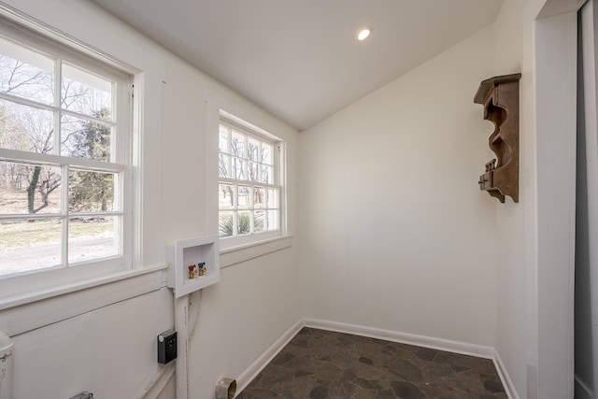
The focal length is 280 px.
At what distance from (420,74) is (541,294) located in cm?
207

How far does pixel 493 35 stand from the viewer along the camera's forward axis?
241 cm

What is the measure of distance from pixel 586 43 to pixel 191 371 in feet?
8.76

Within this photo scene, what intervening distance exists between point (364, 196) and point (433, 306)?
119 cm

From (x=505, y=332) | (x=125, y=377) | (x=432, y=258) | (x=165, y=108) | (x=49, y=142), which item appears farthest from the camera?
(x=432, y=258)

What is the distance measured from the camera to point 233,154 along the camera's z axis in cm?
218

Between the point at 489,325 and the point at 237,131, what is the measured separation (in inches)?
106

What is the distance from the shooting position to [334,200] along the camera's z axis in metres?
2.98

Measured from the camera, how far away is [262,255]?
2.37 meters

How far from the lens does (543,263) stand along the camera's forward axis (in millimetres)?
1420

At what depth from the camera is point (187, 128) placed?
5.40 feet

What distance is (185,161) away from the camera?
1629 millimetres

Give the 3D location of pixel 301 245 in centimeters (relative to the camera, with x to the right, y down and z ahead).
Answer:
(3, 51, 314)

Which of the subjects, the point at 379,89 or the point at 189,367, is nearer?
the point at 189,367

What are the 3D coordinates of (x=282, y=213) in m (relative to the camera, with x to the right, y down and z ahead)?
(-0.17, 0.14, 2.87)

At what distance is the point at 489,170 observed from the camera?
1963mm

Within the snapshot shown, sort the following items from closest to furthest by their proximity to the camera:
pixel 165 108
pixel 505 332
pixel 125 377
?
pixel 125 377
pixel 165 108
pixel 505 332

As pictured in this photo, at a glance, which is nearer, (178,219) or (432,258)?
(178,219)

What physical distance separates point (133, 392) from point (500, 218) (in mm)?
2685

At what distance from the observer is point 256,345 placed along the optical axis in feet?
7.43

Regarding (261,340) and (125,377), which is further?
(261,340)

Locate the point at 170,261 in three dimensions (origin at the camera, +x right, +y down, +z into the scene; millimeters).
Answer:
(-674, 323, 1484)

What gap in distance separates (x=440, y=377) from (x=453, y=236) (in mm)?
1130
